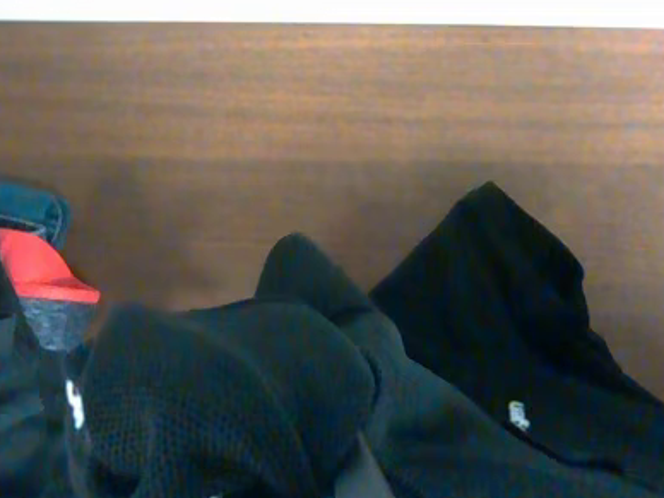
How far back from the lens is point (442, 12) (centimetres)?
Estimated at 52.0 centimeters.
Estimate the real-world distance between point (604, 88) and point (591, 112). Give it in centimetres.
Around 3.1 centimeters, point to point.
Looking at this photo, what's the depth of point (502, 286) (centimetres)?
Roughly 42.2 centimeters from the viewpoint.
Between point (442, 12) and point (589, 71), what's the distance (centimetres)?
approx 14.8 centimeters
How far away does point (591, 112) sit from the point where this was shot (centimetres)?
The depth is 50.4 centimeters.
Camera distance of point (647, 45) (centimetres)?
That's 52.9 centimeters.
Which one is deeper in the image, point (7, 497) or point (589, 71)?
That's point (589, 71).
